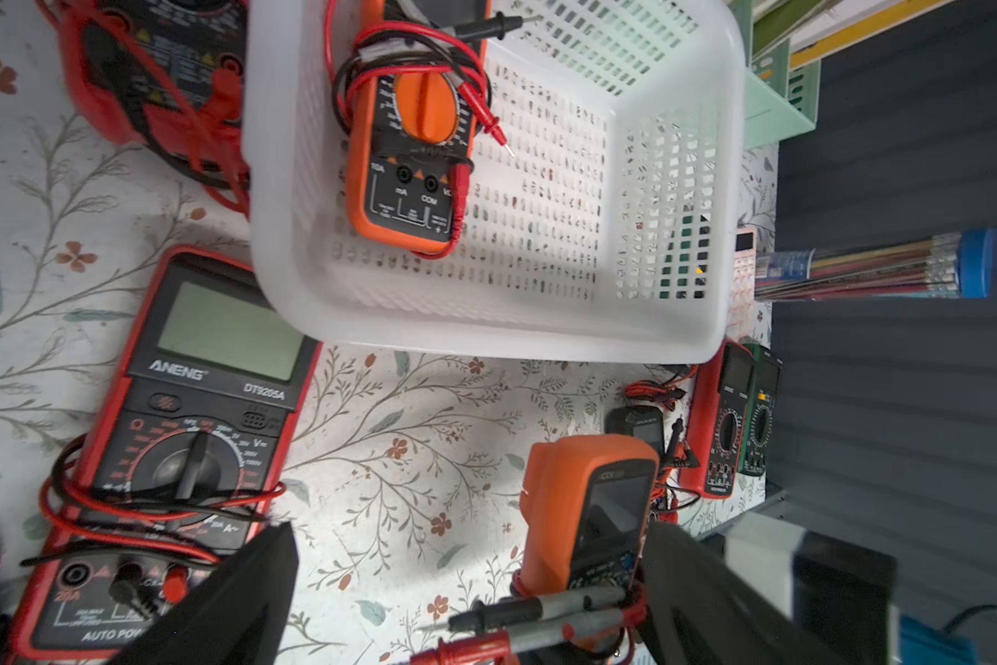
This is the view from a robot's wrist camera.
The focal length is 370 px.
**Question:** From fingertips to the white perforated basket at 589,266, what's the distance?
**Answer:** 319mm

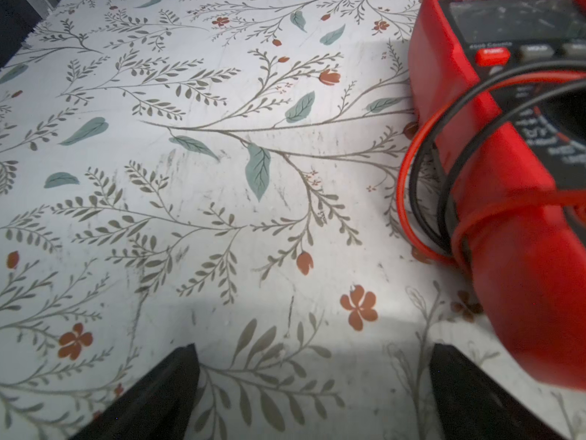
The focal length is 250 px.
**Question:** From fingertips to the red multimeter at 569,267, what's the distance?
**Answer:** 81mm

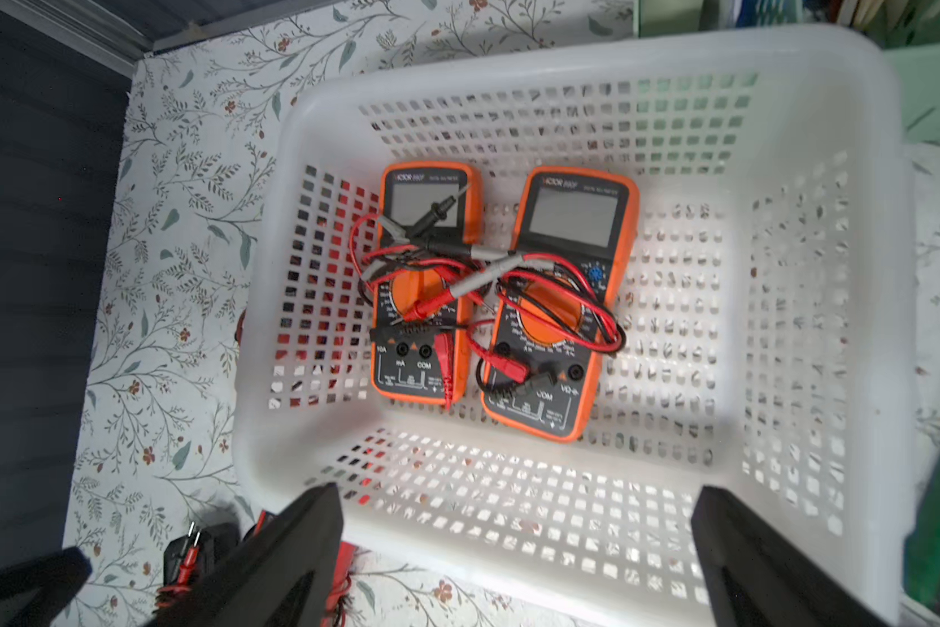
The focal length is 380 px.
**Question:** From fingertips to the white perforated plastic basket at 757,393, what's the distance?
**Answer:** 204mm

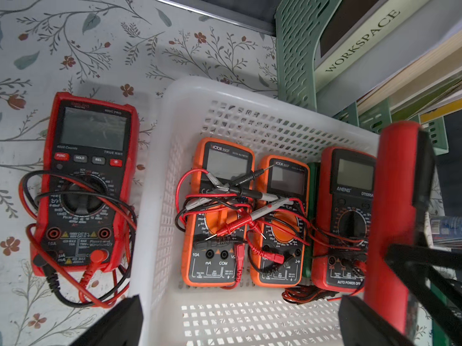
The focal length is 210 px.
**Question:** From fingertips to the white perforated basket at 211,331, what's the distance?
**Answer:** 160mm

